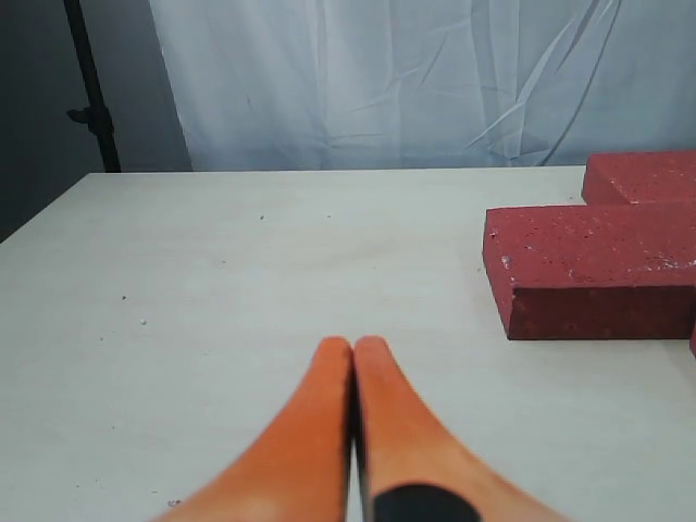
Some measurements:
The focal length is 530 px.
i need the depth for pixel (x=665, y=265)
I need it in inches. 15.5 in.
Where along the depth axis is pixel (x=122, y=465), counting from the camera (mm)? 328 mm.
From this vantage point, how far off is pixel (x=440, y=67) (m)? 0.666 m.
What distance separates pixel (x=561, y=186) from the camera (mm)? 633 mm.
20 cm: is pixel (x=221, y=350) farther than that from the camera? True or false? True.
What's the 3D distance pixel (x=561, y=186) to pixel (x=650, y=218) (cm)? 18.4 cm.
